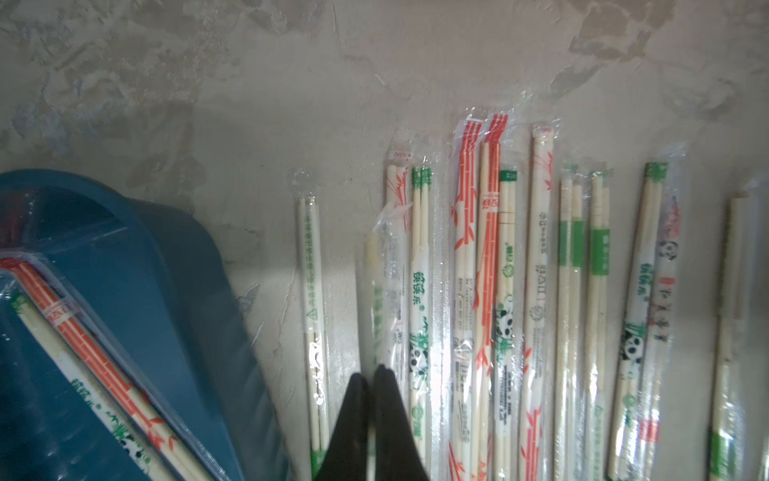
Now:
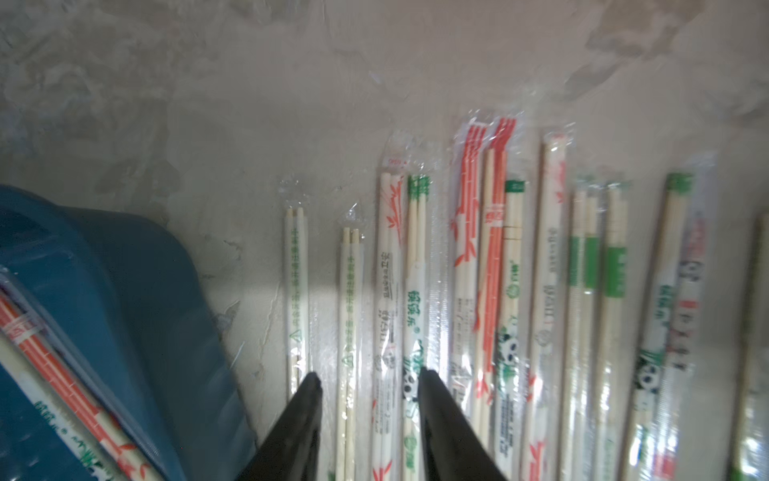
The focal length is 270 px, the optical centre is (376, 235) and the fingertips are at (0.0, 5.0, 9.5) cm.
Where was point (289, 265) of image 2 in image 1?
[304, 250]
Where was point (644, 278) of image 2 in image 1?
[627, 258]
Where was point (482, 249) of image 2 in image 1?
[480, 233]
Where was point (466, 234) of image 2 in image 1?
[465, 219]
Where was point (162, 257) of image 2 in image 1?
[192, 242]
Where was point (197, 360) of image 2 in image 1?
[225, 338]
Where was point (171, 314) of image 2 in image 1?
[204, 292]
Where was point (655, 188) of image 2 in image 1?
[634, 177]
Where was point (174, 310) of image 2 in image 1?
[206, 289]
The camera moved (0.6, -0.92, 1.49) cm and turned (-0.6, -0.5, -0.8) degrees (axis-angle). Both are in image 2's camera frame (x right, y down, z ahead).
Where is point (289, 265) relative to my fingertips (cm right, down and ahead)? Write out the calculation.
In image 1: (304, 250)
Lens distortion: small
Without the rotation = (304, 250) rotated by (0.6, 0.5, 0.8) degrees = (306, 246)
Parallax in y = 246 - 265 = -19 px
Pixels from centre = 246 - 235 = 11 px
Depth = (focal length × move down - pixels from centre × move ahead) / parallax = (270 × (-0.92) - 11 × 1.49) / (-19) = (-248.4 - 16.39) / (-19) = -264.79 / (-19) = 13.9 cm
Right of the camera = (x - centre x) × depth / focal length = (289 - 376) × 13.9 / 270 = -4.5 cm
Down from the camera = (y - centre y) × depth / focal length = (265 - 235) × 13.9 / 270 = 1.5 cm
Offset = (right, down, depth) - fingertips = (-4.5, 1.5, 13.9) - (0.0, 5.0, 9.5) = (-4.5, -3.5, 4.4) cm
Is that point where the fingertips would close? no
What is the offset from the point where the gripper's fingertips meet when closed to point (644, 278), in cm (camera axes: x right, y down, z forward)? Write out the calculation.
In image 1: (627, 258)
Lens distortion: small
Without the rotation = (627, 258) rotated by (0.6, 0.5, 0.8) degrees = (631, 259)
Parallax in y = 259 - 278 = -19 px
Pixels from centre = 259 - 235 = 24 px
Depth = (focal length × move down - pixels from centre × move ahead) / parallax = (270 × (-0.92) - 24 × 1.49) / (-19) = (-248.4 - 35.76) / (-19) = -284.16 / (-19) = 15.0 cm
Right of the camera = (x - centre x) × depth / focal length = (644 - 376) × 15.0 / 270 = 14.9 cm
Down from the camera = (y - centre y) × depth / focal length = (278 - 235) × 15.0 / 270 = 2.4 cm
Offset = (right, down, depth) - fingertips = (14.9, 2.4, 15.0) - (0.0, 5.0, 9.5) = (14.9, -2.6, 5.5) cm
Is that point where the fingertips would close? no
